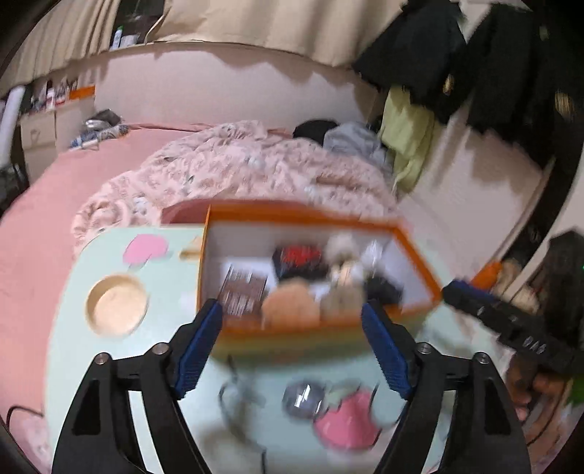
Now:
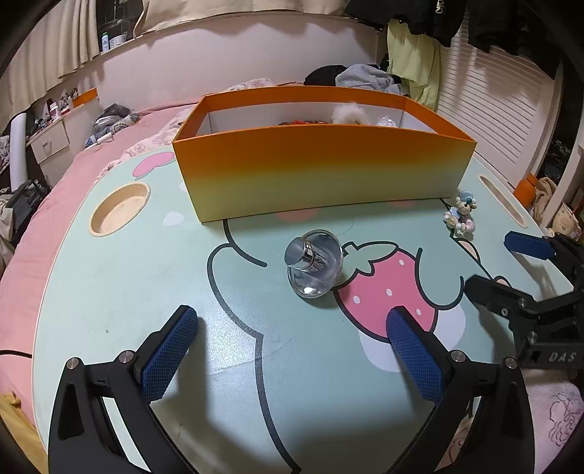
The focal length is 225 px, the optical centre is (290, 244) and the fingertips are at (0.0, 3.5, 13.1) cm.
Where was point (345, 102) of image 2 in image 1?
[341, 231]
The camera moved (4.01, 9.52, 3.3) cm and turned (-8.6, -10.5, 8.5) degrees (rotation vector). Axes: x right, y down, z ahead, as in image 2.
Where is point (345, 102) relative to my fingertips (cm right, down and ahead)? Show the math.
Same point in image 1: (341, 231)
Lens distortion: too large to triangulate
Depth ≈ 21.5 cm
Right of the camera ≈ 6.3 cm
Down from the camera ≈ -16.4 cm
From the fingertips = (right, down, depth) - fingertips = (6.3, -16.4, 21.5) - (0.0, 3.5, 13.1) = (6.3, -19.9, 8.4) cm
Is that point where the fingertips would close? no
